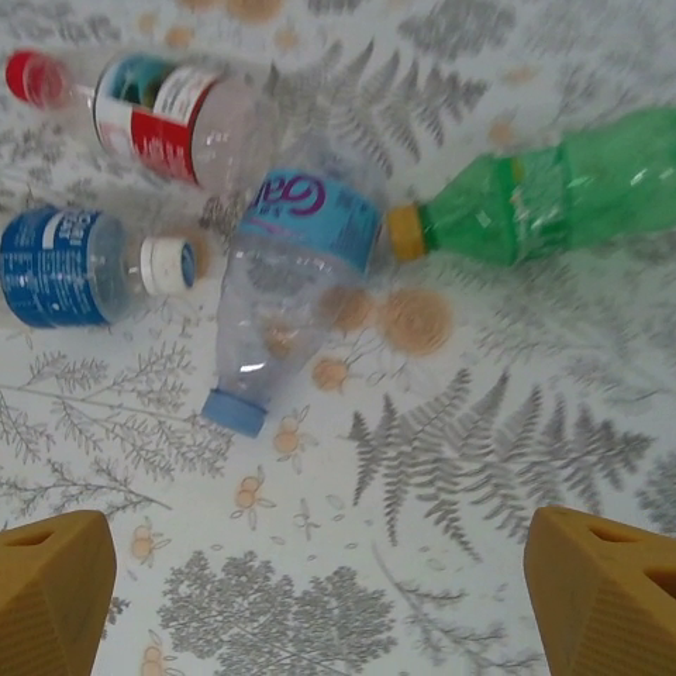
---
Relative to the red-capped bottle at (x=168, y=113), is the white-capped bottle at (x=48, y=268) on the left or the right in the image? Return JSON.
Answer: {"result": "left"}
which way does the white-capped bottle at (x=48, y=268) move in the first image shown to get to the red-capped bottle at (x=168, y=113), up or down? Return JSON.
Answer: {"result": "up"}
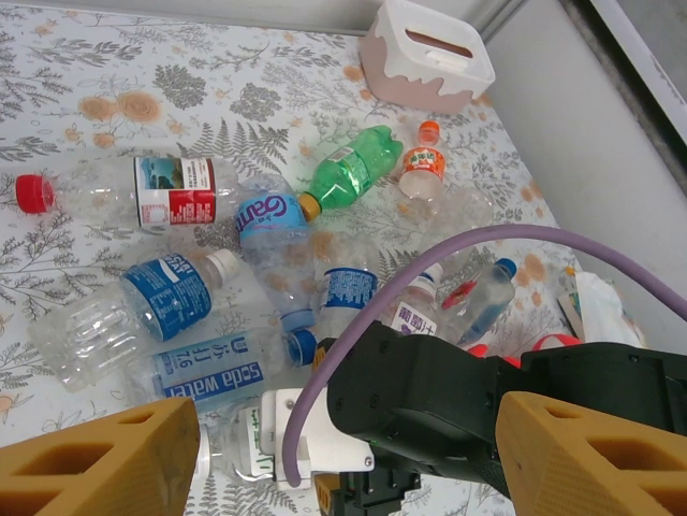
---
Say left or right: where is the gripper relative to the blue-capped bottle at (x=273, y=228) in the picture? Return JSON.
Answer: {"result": "right"}
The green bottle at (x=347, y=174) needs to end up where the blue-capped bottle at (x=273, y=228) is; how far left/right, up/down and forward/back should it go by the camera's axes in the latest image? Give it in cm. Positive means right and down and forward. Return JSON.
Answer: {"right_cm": -7.4, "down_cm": 6.5, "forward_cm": -6.3}
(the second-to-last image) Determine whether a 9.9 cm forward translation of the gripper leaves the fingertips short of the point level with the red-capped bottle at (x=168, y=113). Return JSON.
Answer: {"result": true}
